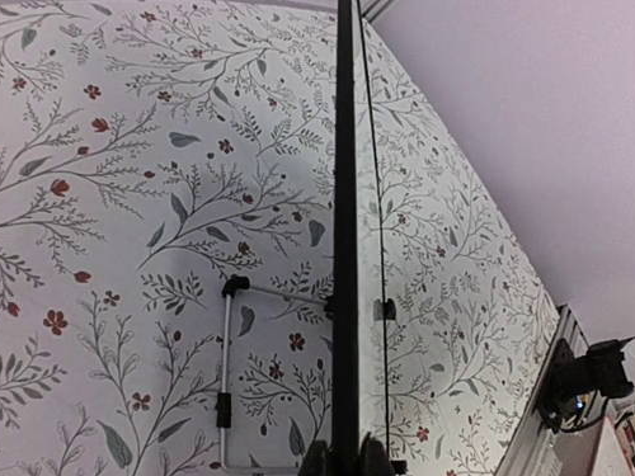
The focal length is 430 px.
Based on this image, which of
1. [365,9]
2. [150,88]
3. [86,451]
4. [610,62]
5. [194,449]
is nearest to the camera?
[86,451]

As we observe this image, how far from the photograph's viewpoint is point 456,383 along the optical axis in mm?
462

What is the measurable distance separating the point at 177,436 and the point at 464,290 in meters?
0.417

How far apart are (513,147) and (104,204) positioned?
0.695 metres

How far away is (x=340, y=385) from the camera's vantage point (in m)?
0.090

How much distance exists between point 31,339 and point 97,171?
14.6cm

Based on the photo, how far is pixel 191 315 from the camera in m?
0.320

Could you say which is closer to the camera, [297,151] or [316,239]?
[316,239]

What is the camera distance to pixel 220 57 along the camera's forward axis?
18.61 inches

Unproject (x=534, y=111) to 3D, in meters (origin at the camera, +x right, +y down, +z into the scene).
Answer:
(0.388, -0.231, 0.691)

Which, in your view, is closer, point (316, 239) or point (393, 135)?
point (316, 239)

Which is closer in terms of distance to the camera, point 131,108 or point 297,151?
point 131,108

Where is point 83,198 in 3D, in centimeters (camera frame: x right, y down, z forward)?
(-18.3, -3.0, 30.4)

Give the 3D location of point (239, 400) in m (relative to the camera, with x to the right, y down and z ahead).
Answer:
(-0.060, 0.123, 0.311)

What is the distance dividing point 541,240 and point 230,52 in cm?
63.9

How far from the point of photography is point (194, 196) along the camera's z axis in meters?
0.370

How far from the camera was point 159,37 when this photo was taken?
428 millimetres

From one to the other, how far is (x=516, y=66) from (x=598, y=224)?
1.066 ft

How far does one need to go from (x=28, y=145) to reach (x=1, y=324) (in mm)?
145

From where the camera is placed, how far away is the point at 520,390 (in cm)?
53.6

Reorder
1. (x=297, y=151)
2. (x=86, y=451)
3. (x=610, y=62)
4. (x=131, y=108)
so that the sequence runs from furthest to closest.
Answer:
(x=610, y=62)
(x=297, y=151)
(x=131, y=108)
(x=86, y=451)

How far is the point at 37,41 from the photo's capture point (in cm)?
32.8

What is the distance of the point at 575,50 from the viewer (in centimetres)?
60.6
